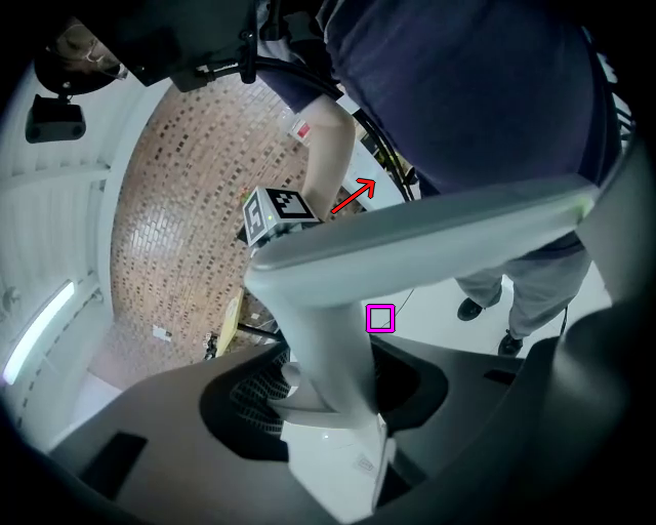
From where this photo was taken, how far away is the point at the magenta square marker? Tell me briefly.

About 1.06 m from the camera.

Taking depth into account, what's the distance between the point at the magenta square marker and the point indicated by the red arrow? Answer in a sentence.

It's about 1.09 m.

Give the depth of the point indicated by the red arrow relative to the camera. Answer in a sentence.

That's 1.21 m.

